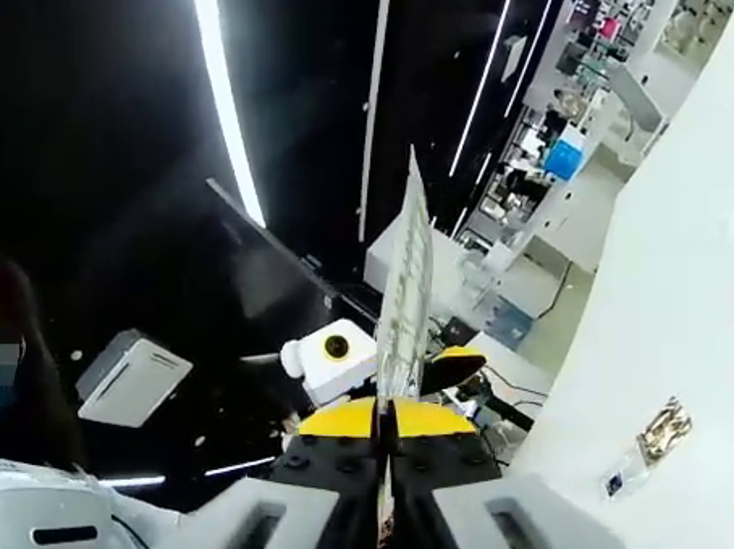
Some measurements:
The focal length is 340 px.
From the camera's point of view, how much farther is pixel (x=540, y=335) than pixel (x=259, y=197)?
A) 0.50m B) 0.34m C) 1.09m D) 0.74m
D
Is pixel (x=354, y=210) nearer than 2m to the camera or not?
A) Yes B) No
B
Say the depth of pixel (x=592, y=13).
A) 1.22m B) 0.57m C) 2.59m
C
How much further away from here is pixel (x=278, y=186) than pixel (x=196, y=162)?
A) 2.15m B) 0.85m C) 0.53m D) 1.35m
B
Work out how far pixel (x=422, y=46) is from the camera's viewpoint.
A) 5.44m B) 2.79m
B
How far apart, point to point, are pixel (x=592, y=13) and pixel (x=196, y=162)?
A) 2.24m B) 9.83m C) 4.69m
C
